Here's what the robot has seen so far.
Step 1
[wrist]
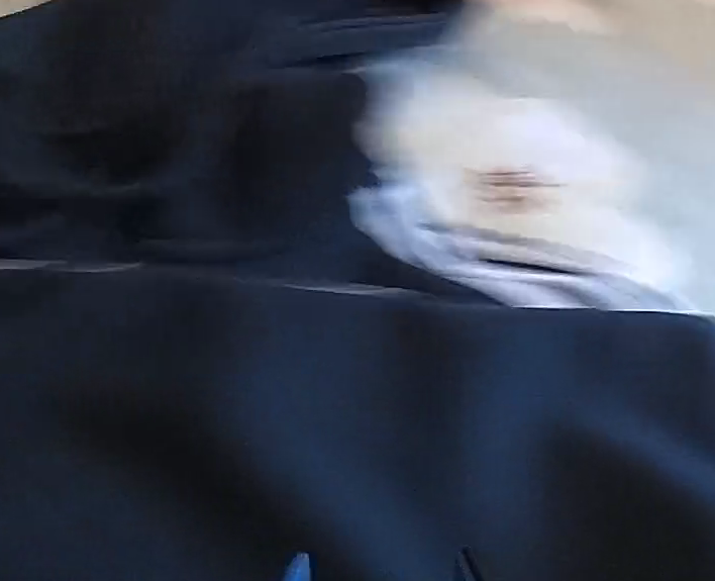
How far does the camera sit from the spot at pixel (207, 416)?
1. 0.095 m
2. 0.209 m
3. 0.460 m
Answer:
2. 0.209 m
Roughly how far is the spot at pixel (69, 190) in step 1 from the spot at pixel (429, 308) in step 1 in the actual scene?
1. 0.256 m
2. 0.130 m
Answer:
2. 0.130 m
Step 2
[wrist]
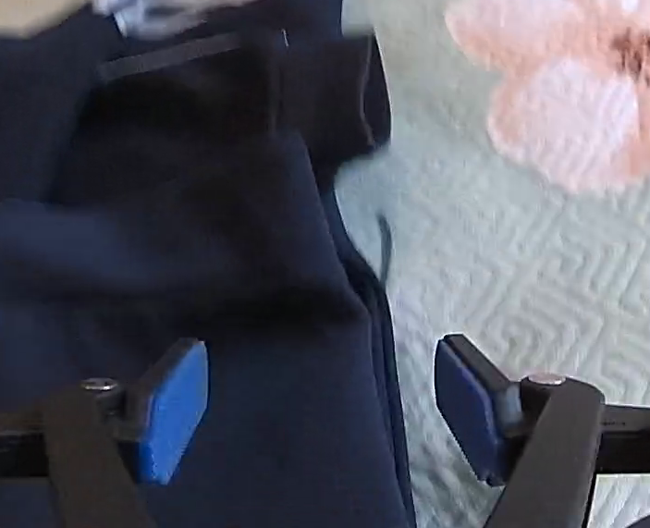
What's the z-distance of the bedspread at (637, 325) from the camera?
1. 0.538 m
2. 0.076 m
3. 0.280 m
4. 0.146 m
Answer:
3. 0.280 m
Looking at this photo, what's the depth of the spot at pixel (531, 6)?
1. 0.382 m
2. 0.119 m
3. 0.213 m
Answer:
1. 0.382 m
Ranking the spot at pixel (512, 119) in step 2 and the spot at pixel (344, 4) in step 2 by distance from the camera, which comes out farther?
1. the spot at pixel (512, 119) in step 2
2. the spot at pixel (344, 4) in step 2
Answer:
2. the spot at pixel (344, 4) in step 2
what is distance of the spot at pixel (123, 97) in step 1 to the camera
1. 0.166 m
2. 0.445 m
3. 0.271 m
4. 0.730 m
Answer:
3. 0.271 m
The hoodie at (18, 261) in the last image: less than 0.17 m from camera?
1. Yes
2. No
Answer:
2. No
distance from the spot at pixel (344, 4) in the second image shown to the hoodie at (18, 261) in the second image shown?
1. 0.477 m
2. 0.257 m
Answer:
2. 0.257 m
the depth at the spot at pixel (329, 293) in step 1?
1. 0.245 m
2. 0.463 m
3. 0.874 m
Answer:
1. 0.245 m
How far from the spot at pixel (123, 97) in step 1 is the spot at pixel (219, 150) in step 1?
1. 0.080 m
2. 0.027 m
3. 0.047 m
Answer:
3. 0.047 m
